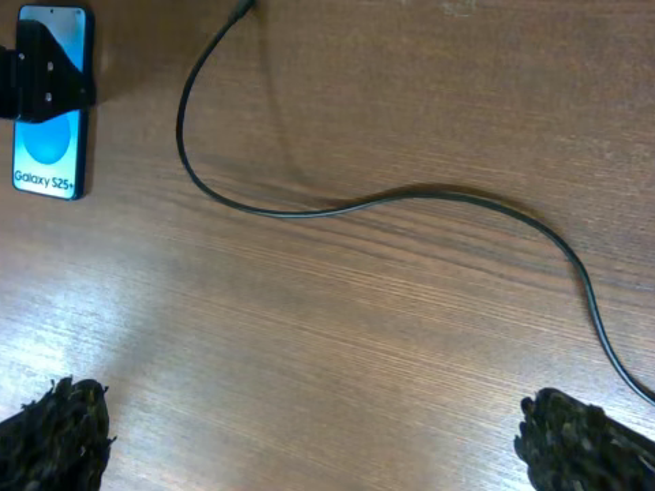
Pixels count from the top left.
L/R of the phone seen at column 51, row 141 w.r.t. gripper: left
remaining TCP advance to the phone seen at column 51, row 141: 0.306 meters
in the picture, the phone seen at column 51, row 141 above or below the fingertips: above
